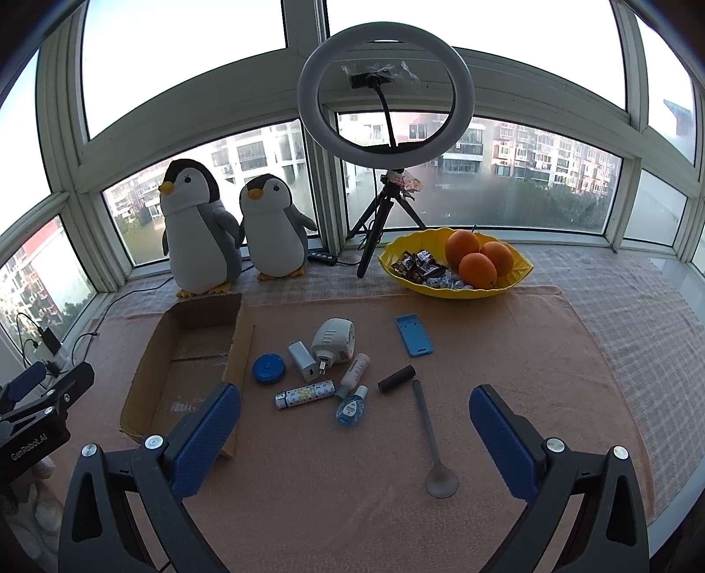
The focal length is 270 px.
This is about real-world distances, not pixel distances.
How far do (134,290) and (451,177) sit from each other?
2.990 ft

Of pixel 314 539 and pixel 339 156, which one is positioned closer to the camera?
pixel 314 539

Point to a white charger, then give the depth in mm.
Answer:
(302, 360), 353 mm

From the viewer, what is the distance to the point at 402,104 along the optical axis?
0.392 metres

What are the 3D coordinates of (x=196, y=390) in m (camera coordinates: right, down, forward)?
(-0.245, 0.131, 0.357)

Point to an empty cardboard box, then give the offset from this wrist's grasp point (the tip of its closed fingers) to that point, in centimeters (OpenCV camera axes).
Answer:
(240, 340), offset (-17.0, 1.4, 25.0)

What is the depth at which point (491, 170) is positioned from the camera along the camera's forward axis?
0.527 metres

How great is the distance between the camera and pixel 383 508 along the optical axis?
231 millimetres

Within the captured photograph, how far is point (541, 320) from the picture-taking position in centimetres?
40.4

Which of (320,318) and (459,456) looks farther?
(320,318)

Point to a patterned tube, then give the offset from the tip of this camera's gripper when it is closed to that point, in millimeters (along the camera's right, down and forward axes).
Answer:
(305, 395), offset (-65, 80, 211)

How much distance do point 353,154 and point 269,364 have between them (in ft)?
1.152

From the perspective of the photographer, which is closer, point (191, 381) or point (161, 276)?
point (191, 381)

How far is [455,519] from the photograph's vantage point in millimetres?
209

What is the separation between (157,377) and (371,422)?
0.349m

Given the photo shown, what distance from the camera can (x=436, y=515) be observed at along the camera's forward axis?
217 millimetres

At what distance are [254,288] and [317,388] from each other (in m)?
0.299

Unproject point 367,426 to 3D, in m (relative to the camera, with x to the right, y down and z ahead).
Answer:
(0.017, 0.147, 0.312)

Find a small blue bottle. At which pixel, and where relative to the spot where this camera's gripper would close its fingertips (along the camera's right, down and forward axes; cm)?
(351, 409), offset (-0.4, 8.8, 18.4)

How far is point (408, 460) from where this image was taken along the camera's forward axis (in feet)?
0.892

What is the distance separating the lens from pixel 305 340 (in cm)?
42.5

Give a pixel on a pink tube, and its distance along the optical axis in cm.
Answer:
[355,369], 35.5 cm

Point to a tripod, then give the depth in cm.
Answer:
(380, 222), 49.2 cm
